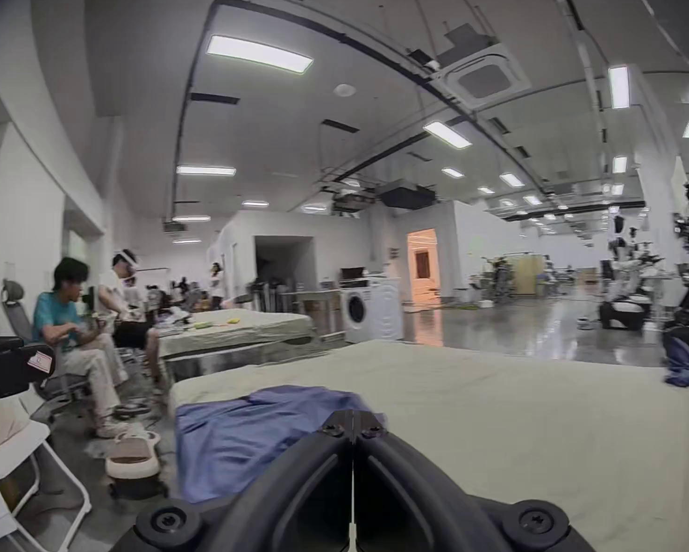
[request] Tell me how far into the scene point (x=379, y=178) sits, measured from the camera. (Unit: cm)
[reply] Roughly 771.0 cm from the viewpoint.
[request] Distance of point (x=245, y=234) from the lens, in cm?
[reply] Approximately 696.9 cm.
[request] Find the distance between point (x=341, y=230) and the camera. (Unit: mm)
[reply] Point (x=341, y=230) sits about 8009 mm away.
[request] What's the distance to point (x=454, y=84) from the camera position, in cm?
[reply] Looks like 270.2 cm.
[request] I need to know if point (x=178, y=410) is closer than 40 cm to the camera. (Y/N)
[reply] N.
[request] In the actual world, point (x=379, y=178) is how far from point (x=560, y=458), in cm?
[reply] About 813.5 cm apart.
